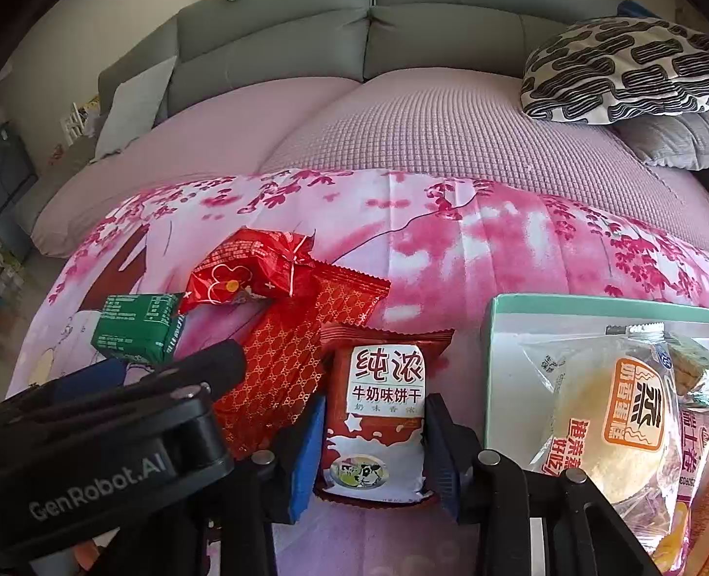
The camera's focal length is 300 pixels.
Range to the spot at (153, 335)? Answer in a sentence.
Its depth is about 14.7 cm.
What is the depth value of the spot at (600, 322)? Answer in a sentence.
The spot at (600, 322) sits about 11.1 cm away.
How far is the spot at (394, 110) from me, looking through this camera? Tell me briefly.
Depth: 33.5 cm.
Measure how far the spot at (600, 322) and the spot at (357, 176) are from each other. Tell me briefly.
Approximately 20.8 cm.
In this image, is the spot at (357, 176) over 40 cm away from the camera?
no
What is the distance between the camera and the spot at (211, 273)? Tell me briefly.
Around 14.6 cm.
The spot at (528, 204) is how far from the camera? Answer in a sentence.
The camera is 19.2 cm from the spot at (528, 204).
